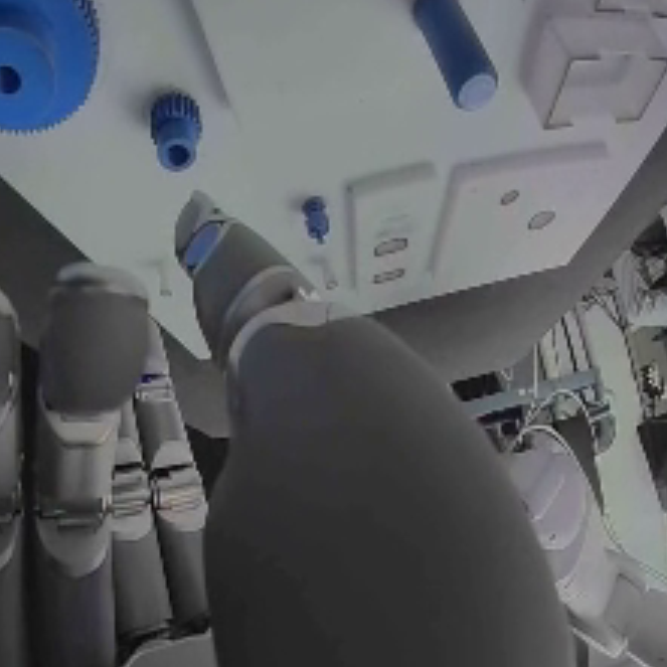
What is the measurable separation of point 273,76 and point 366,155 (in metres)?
0.08

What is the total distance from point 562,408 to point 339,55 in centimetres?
179.9

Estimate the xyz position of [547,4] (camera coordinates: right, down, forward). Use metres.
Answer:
(0.099, -0.115, 0.151)

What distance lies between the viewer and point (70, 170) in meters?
0.16

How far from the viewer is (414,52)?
152mm

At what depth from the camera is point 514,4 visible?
14.9cm

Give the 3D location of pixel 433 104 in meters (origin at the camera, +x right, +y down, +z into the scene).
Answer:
(0.051, -0.090, 0.191)

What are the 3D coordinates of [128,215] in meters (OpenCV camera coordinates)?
(-0.107, -0.053, 0.196)

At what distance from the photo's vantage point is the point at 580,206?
289 millimetres

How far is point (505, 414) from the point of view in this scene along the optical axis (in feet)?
5.17

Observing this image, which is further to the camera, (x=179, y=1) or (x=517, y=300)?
(x=517, y=300)

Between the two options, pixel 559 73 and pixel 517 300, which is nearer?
pixel 559 73

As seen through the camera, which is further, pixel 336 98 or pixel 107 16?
pixel 336 98

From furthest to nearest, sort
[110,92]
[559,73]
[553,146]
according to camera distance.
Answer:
[553,146] > [559,73] > [110,92]

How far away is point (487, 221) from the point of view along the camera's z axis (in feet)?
0.92

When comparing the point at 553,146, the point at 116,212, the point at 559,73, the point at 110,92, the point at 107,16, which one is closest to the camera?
the point at 107,16

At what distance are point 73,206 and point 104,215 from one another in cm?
1.7

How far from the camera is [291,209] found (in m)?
0.23

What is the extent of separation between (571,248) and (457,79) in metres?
0.30

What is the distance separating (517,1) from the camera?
0.487ft

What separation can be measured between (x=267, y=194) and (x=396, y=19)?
106 millimetres

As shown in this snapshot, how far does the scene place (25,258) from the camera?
196 mm
